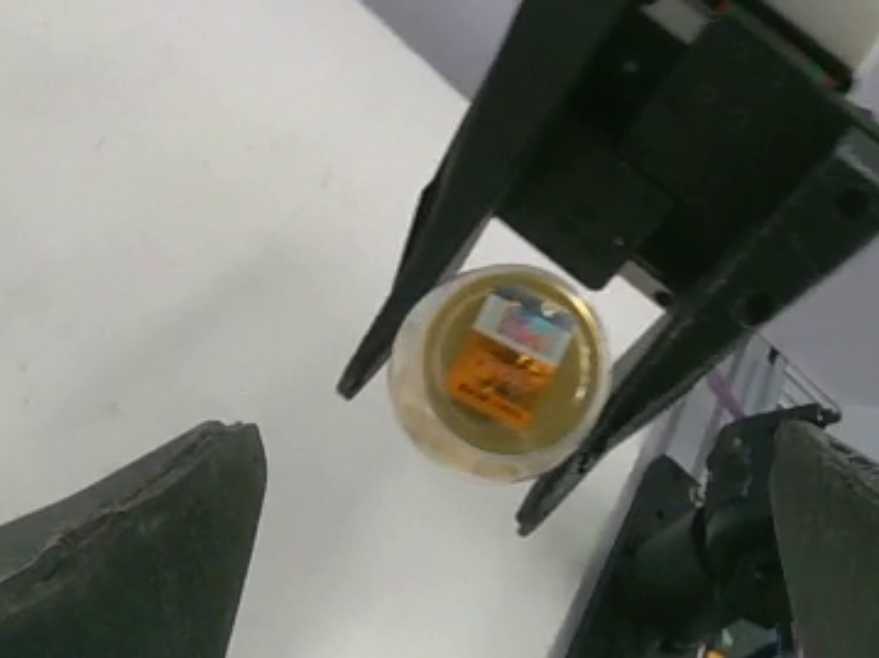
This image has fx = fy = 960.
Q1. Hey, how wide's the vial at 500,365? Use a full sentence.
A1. The physical width of the vial at 500,365 comes out to 4.4 centimetres.

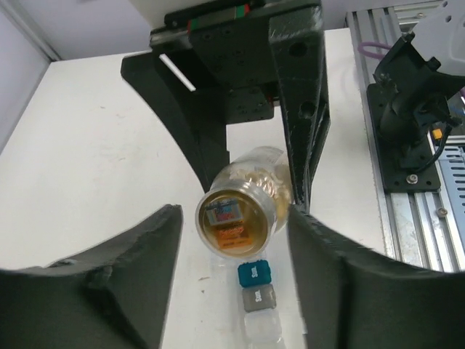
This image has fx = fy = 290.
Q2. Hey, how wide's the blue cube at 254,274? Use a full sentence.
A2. The physical width of the blue cube at 254,274 comes out to 2.7 centimetres.

